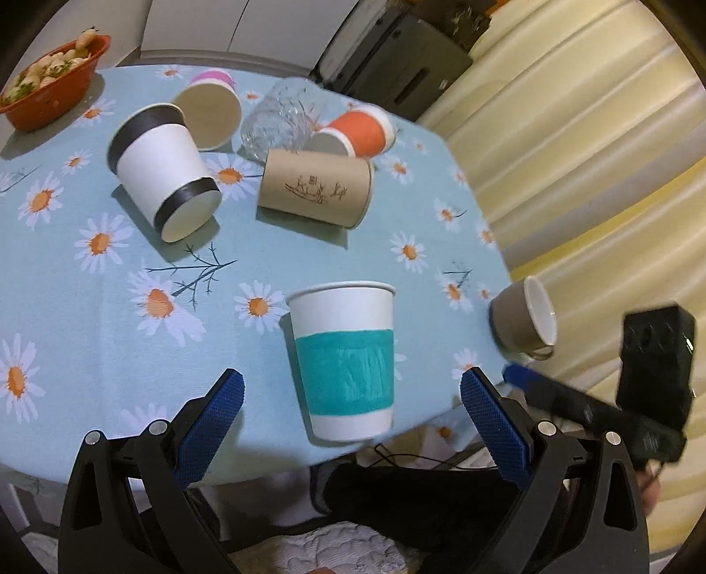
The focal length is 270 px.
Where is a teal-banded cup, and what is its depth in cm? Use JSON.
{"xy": [342, 323], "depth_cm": 15.0}
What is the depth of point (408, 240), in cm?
31.2
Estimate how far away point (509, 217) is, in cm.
83.0
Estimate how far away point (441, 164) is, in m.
0.46
